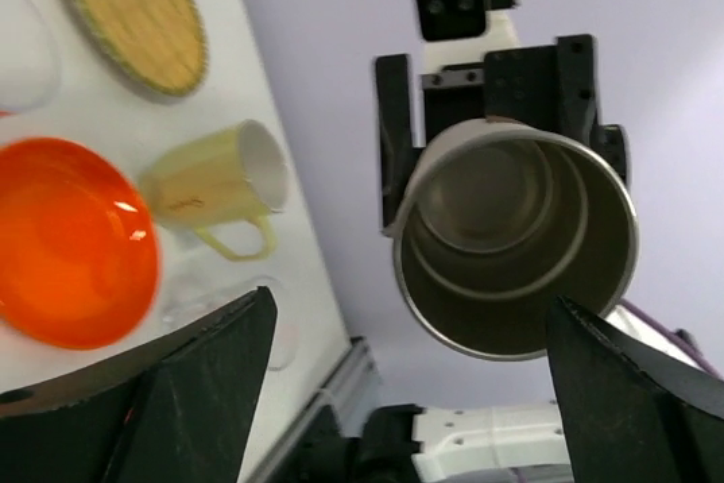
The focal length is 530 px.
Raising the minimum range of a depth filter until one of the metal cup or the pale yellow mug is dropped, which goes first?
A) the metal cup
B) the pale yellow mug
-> A
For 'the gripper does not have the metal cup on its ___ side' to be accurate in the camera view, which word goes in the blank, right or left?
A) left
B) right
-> A
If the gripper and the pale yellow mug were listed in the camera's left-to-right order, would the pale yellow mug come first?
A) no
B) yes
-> B
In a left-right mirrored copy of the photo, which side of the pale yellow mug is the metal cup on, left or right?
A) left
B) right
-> A
